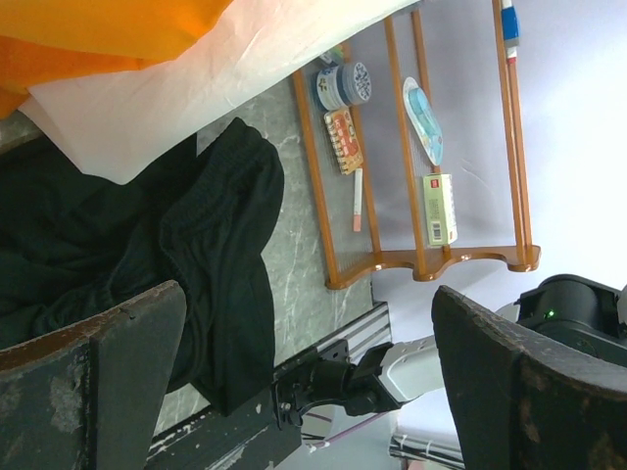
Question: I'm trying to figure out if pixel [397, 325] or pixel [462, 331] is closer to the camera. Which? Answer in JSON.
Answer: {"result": "pixel [462, 331]"}

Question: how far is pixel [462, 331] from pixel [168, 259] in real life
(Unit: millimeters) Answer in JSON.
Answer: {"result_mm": 326}

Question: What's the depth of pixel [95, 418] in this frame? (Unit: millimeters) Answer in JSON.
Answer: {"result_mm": 92}

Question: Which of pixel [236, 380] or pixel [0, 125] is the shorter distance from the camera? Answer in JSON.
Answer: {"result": "pixel [0, 125]"}

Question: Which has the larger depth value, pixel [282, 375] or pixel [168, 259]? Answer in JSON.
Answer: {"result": "pixel [282, 375]"}

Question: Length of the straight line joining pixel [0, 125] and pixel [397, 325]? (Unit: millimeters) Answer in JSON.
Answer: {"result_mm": 754}

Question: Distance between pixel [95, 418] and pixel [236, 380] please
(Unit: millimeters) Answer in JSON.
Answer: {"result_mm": 414}

